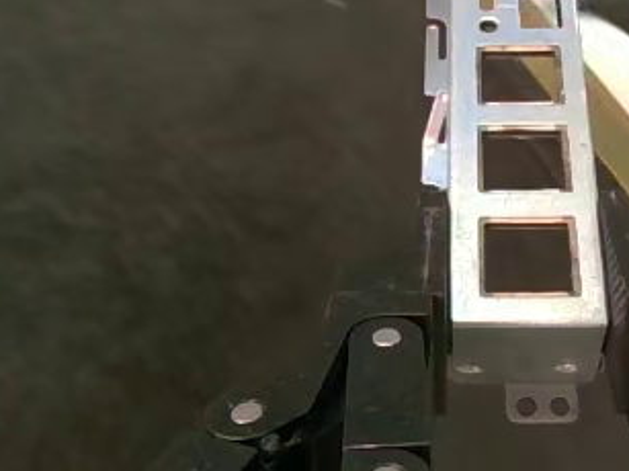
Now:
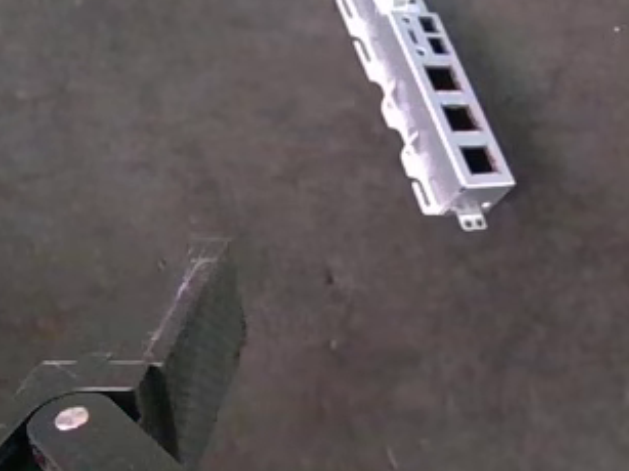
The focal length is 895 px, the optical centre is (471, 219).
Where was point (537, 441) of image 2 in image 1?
out of view
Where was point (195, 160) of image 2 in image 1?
out of view
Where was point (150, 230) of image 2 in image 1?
out of view
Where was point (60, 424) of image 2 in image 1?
on the gripper
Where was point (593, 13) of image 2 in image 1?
out of view
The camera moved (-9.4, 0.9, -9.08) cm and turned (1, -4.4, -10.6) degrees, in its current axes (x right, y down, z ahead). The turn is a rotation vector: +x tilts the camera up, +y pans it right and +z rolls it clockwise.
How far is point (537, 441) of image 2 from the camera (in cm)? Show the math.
In image 1: out of view, so can't triangulate
Depth by eye ≈ 32.9 cm
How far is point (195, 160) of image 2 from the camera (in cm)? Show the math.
In image 1: out of view, so can't triangulate
Depth by eye ≈ 32.0 cm
